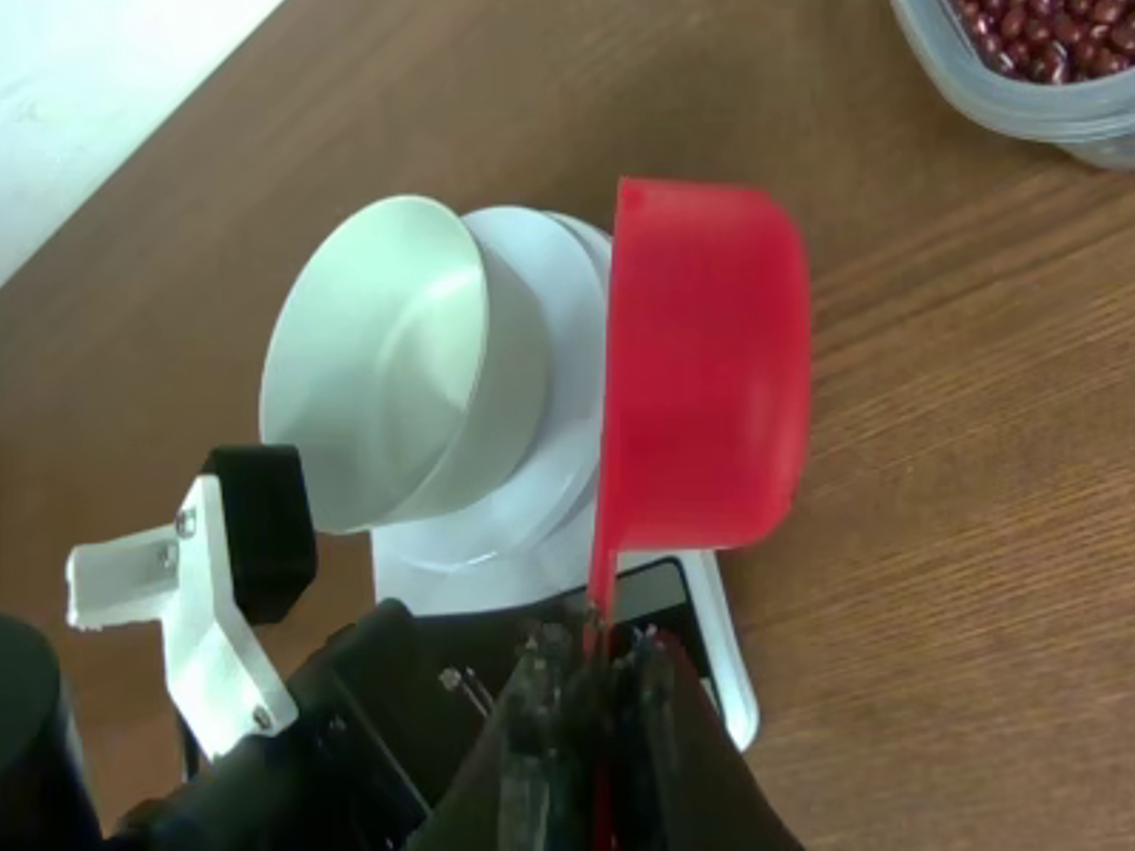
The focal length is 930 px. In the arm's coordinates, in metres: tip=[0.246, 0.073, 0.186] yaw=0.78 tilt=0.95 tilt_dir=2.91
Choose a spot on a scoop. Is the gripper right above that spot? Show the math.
Scoop: at (706, 348)
Where the gripper would land: (1065, 664)
Gap right in the image ≈ 0.012 m (measured parallel to the ground, though from here the point appears left of the landing spot)
Gap up in the image ≈ 0.033 m
Image right, in the arm's axes = (cos(yaw), sin(yaw)) = (cos(0.78), sin(0.78)) = (0.711, 0.703)
Image up, in the arm's axes = (-sin(yaw), cos(yaw)) = (-0.703, 0.711)
Move = gap right × image right + gap up × image up = 0.012 × (0.711, 0.703) + 0.033 × (-0.703, 0.711) = (-0.015, 0.032) m
New position = tip + move = (0.246, 0.073) + (-0.015, 0.032) = (0.231, 0.105) m
Length of the move = √((-0.015)² + 0.032²) = 0.035 m
Lined up (within 0.02 m)? 0.035 ≥ 0.02, so no
